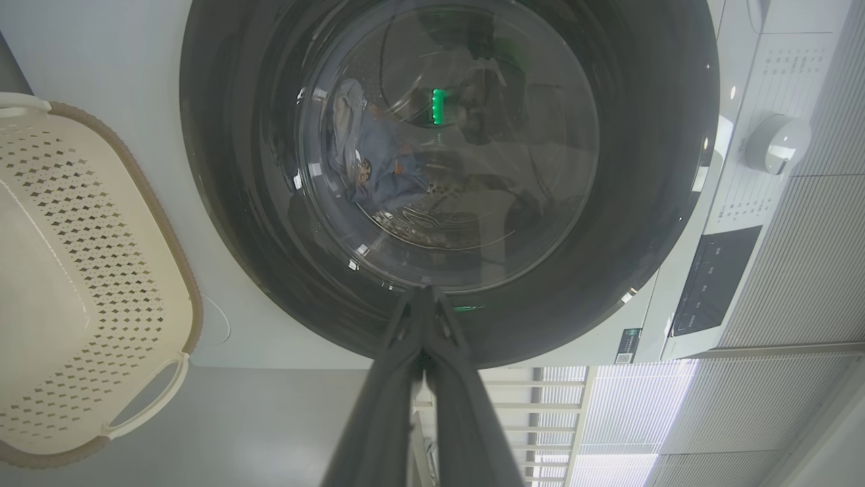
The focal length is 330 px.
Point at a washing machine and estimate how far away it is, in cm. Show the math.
Location: (511, 141)
Edges: (195, 183), (785, 183)
Size in the image = 785 − 195 = 590 px
True size ≈ 60.7 cm
Depth = focal length × true size / size in the image = 330 × 60.7 / 590 = 34.0 cm
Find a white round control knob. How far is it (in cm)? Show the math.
Location: (779, 141)
Edges: (770, 173), (786, 115)
Size in the image = √((786 − 770)² + (173 − 115)²) = 60 px
True size ≈ 5.3 cm
Depth = focal length × true size / size in the image = 330 × 5.3 / 60 = 29.1 cm
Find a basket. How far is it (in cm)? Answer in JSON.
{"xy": [100, 298], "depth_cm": 39.6}
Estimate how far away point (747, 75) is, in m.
0.28
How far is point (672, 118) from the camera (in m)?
0.27
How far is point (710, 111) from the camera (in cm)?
26.0
